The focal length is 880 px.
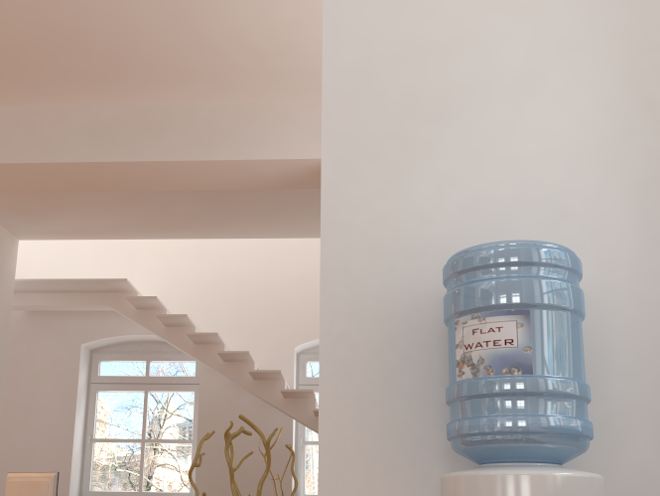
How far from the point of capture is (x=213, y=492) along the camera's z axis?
8.75 m

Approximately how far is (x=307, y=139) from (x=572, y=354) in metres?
3.54

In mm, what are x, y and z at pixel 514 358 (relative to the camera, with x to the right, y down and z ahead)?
(464, 278, 2226)

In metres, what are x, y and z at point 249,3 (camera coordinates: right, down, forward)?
(-0.42, -1.27, 4.65)

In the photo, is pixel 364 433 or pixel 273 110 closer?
pixel 364 433

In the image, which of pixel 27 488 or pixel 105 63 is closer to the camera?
pixel 105 63

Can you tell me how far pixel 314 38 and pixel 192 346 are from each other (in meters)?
4.35

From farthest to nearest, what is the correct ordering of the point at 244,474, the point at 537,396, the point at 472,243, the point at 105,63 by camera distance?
1. the point at 244,474
2. the point at 105,63
3. the point at 472,243
4. the point at 537,396

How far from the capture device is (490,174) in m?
2.84

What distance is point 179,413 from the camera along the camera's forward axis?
11.1m

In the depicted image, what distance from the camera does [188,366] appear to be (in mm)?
11295

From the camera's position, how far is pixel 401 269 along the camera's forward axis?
2756 millimetres

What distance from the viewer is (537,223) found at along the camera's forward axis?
2.79 meters

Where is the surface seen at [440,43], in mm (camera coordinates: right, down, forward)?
(364, -678, 2993)

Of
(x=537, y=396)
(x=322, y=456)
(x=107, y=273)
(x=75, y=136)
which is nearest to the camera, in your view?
(x=537, y=396)

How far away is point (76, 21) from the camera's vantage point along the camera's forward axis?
4799mm

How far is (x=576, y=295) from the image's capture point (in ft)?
7.63

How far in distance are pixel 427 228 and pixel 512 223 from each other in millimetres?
265

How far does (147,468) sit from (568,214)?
9.13 meters

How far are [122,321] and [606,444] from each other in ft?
24.3

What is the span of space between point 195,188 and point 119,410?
5.97 metres

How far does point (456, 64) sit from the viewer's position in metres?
2.97

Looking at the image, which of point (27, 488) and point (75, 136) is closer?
point (75, 136)
